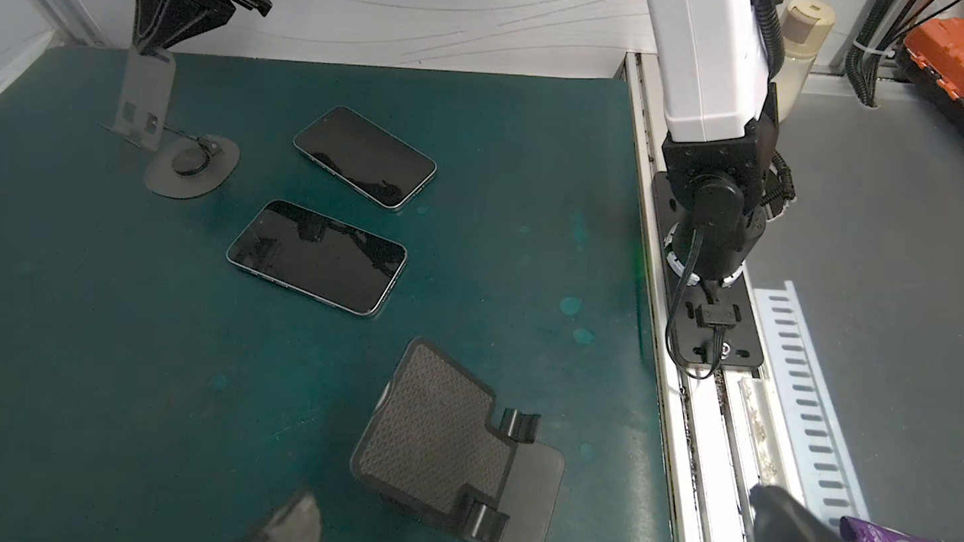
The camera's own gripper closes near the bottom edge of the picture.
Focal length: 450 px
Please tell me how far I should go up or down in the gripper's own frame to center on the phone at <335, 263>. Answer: 9.1 centimetres down
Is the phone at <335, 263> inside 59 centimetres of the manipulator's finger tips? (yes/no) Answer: yes
